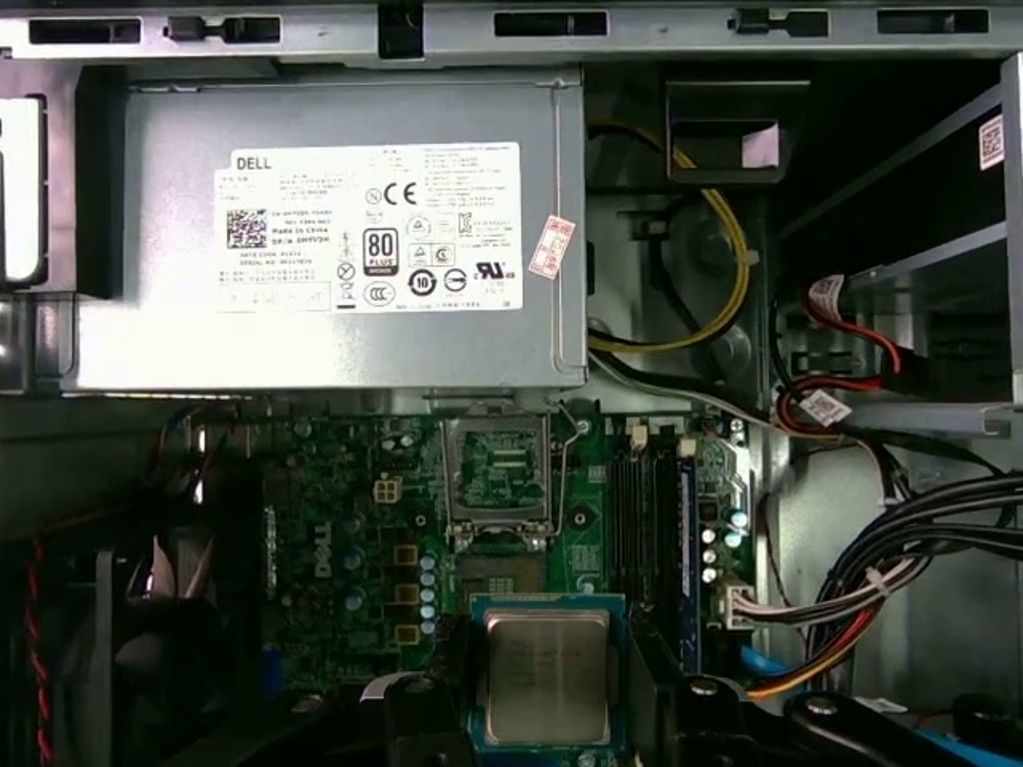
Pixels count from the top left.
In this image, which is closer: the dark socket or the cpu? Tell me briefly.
Going with the cpu.
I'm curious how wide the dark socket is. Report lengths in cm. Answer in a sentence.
I'd estimate 4.6 cm.
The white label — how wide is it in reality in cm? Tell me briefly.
Looks like 4.2 cm.
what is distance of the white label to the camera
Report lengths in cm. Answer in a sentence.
The depth is 15.9 cm.
